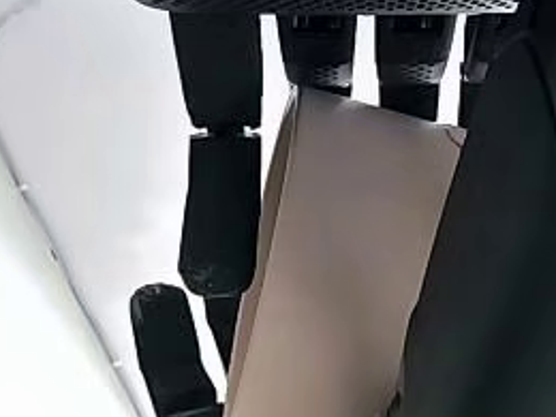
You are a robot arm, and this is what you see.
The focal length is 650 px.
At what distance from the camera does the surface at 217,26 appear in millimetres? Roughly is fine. 137 mm
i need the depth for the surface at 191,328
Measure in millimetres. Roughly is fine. 187 mm
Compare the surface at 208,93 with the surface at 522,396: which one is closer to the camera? the surface at 522,396
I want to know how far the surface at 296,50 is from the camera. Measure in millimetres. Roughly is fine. 145 mm
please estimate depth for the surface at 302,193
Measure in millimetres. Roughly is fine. 138 mm
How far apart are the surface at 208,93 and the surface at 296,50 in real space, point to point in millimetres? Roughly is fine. 22 mm
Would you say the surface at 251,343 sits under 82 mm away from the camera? no
